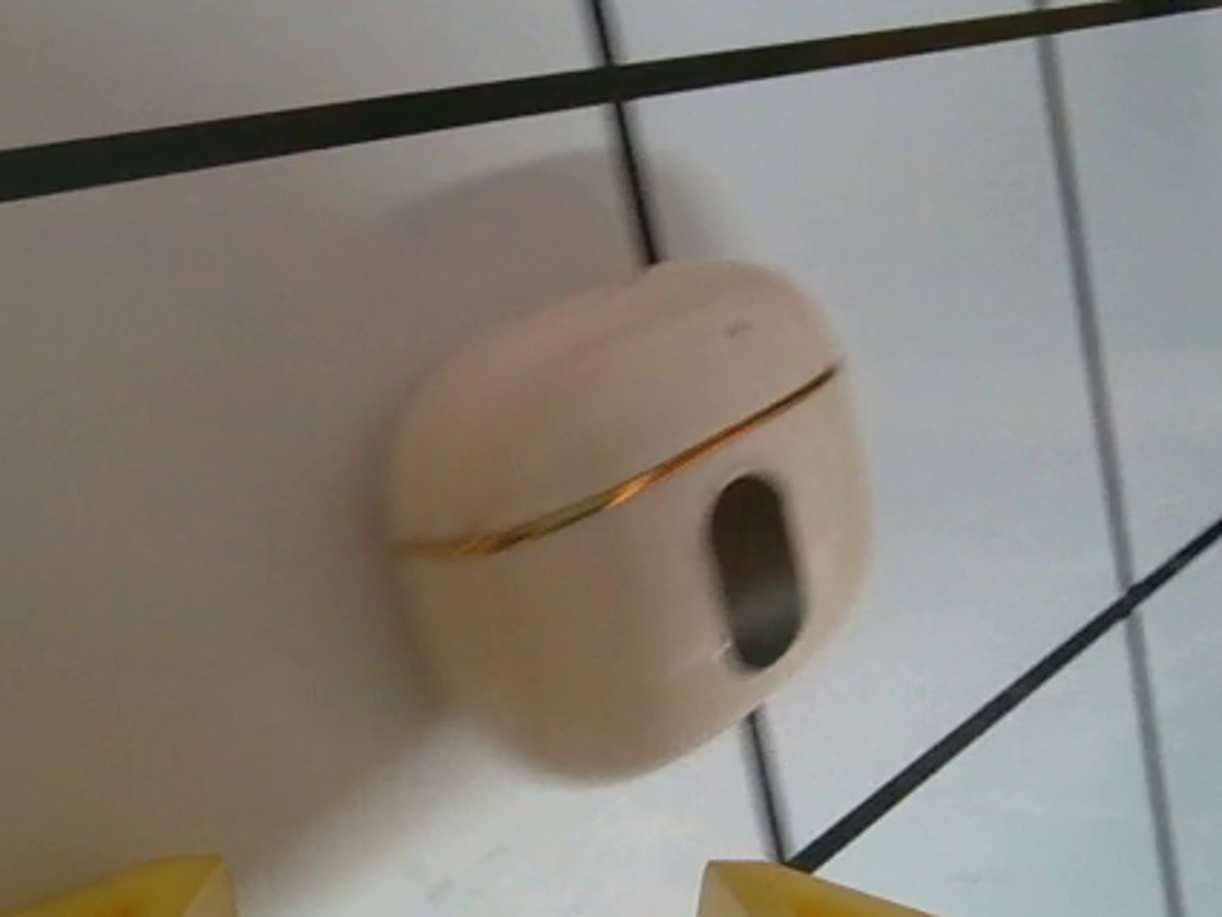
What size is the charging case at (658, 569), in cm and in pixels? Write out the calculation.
Physical span ≈ 4.3 cm
Edge pixels: (555, 305), (720, 728)
Span in the image = sqrt((720 - 555)^2 + (728 - 305)^2) = 454 px
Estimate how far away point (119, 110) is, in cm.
9.4
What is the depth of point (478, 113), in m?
0.116
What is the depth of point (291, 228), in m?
0.104
